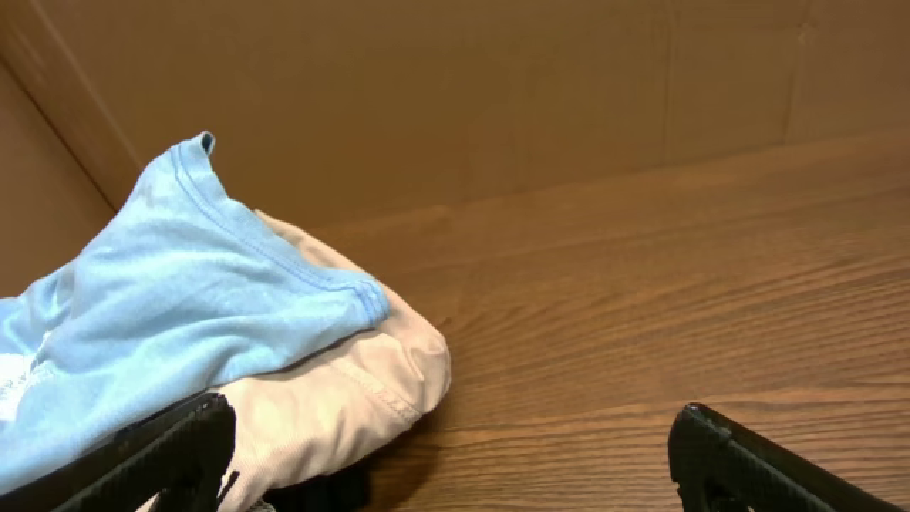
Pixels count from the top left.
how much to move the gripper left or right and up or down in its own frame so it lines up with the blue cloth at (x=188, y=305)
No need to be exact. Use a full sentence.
To center the blue cloth at (x=188, y=305) on the tool axis, the gripper moves 6in left and 2in down.
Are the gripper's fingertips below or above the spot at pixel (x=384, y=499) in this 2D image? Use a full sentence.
The gripper's fingertips appear above the spot at pixel (x=384, y=499) in the 2D image.
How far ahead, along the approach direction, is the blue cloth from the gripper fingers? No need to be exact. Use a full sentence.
The gripper's remaining advance to be level with the blue cloth is 5in.
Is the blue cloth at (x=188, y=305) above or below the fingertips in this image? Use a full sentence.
The blue cloth at (x=188, y=305) appears above the fingertips in the image.
